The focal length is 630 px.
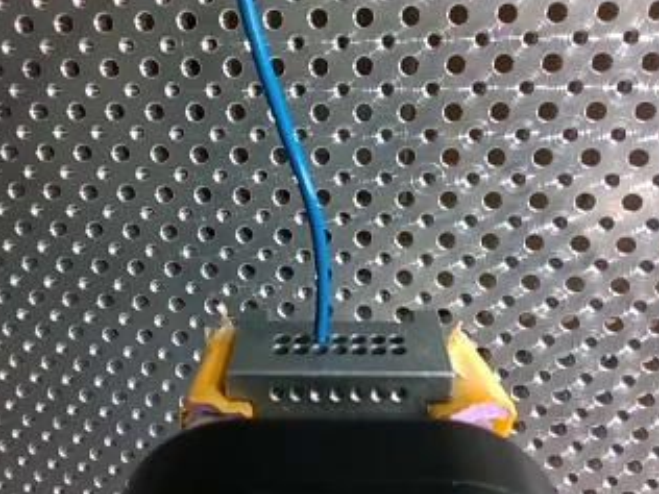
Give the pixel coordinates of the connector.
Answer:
(338, 357)

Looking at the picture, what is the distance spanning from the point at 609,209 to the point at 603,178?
0.015 metres

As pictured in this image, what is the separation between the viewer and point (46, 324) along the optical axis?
352 millimetres

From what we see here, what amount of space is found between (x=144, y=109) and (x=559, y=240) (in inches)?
8.11

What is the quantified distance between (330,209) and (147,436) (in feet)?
0.587

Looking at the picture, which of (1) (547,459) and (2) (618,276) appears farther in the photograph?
(1) (547,459)

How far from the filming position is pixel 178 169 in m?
0.311

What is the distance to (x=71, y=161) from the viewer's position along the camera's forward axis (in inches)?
12.51

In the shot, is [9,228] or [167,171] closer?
[167,171]

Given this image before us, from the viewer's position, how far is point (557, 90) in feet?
0.897

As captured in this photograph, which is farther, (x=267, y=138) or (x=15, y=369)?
(x=15, y=369)

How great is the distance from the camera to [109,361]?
0.353 meters

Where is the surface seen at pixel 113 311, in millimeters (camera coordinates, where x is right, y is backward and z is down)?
(-118, -342, 35)

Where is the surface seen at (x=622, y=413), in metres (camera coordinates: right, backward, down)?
(0.150, -0.322, 0.086)

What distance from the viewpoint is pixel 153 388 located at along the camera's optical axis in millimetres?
354

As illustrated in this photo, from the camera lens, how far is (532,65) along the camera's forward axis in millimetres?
272

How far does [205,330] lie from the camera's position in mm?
337

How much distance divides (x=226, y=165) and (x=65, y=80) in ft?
0.283
